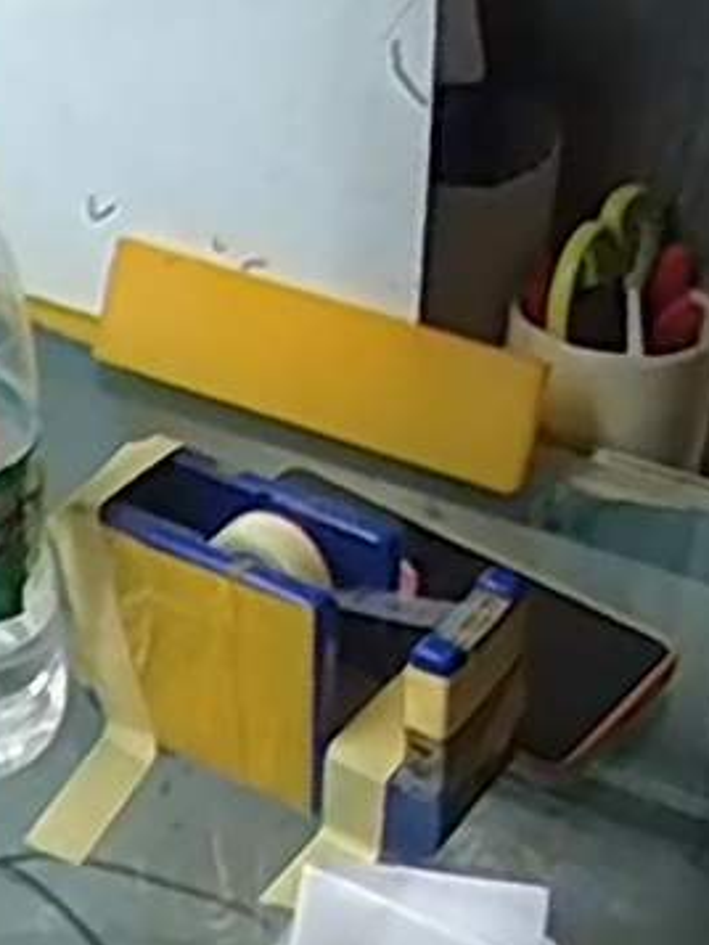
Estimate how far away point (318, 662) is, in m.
0.51
